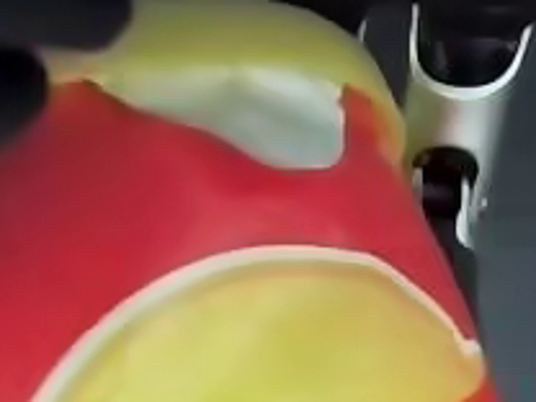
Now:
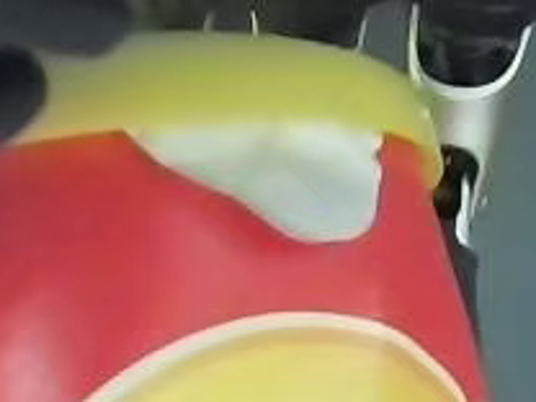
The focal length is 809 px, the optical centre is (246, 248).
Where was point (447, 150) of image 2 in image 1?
on the gripper
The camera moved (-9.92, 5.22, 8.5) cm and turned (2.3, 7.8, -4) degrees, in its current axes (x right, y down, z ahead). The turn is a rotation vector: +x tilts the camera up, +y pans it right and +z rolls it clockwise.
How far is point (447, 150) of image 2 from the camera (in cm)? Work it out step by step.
In image 1: it moves with the camera, so can't triangulate
Depth ≈ 11.5 cm
